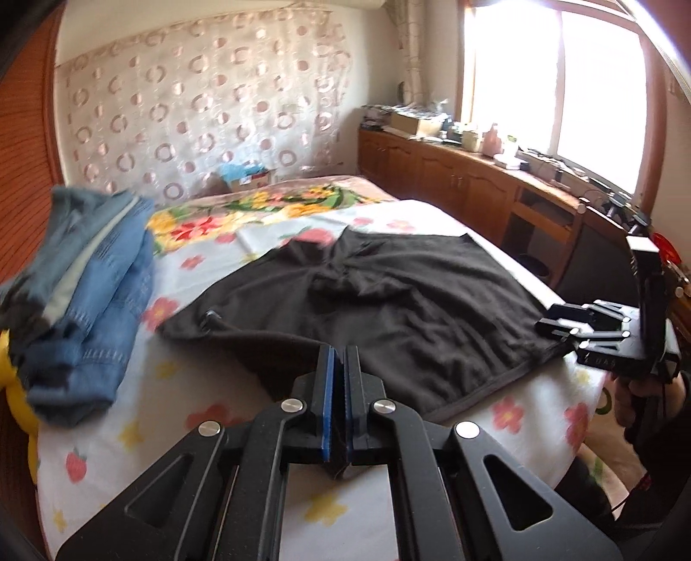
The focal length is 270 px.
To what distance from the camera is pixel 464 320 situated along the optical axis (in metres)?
0.247

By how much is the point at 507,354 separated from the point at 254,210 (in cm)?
110.9

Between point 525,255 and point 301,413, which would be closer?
point 301,413

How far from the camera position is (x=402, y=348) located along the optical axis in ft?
0.739

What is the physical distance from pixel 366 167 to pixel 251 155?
936 mm

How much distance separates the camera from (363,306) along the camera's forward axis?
10.25 inches

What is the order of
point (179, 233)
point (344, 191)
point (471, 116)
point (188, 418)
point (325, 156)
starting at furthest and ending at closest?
point (325, 156)
point (471, 116)
point (344, 191)
point (179, 233)
point (188, 418)

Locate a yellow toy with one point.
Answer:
[13,389]

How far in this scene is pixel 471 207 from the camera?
1.336 meters

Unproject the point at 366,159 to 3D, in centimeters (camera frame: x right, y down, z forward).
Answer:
(23.0, -109.7, 200.9)

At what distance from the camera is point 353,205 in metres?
1.152

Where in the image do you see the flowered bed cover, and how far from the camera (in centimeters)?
[167, 410], 17.0 centimeters

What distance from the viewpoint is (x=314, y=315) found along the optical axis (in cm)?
25.0

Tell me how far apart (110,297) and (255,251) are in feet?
0.656

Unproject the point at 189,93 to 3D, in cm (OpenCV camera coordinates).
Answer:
(-101.0, -134.5, 122.5)

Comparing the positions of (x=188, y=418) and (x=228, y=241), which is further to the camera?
(x=228, y=241)

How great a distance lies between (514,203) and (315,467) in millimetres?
1397

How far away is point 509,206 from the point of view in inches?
43.68

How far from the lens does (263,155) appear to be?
1.765 m
